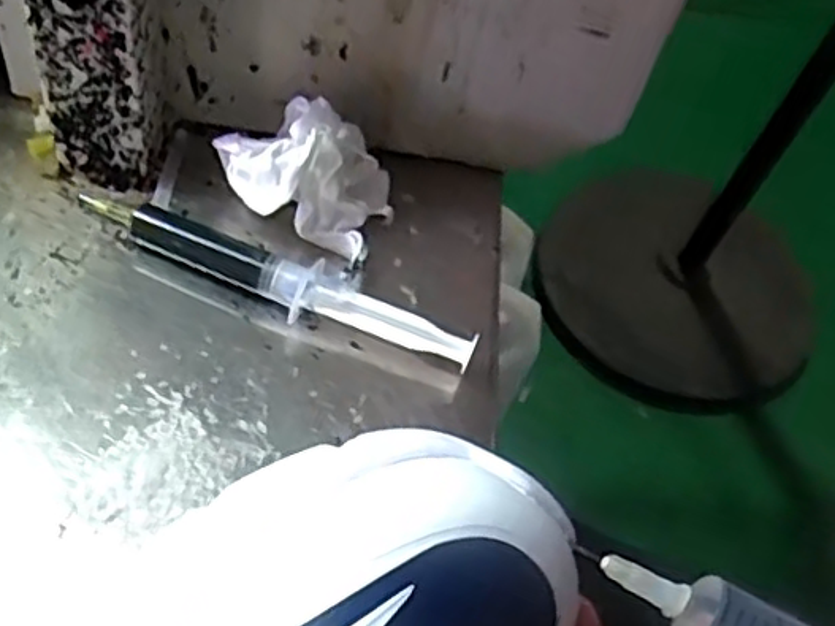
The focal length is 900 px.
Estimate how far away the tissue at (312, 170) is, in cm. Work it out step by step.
Endpoints: (212, 141), (363, 238)
Physical size: about 7.3 cm
Size in pixels = sqrt((363 - 212)^2 + (238 - 141)^2) = 179 px
Distance = focal length * physical size / size in pixels = 900 * 7.3 / 179 = 36.7 cm
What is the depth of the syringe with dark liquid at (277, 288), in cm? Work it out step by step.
Endpoints: (91, 210), (476, 339)
Physical size: about 16.1 cm
Size in pixels = sqrt((476 - 91)^2 + (339 - 210)^2) = 406 px
Distance = focal length * physical size / size in pixels = 900 * 16.1 / 406 = 35.7 cm
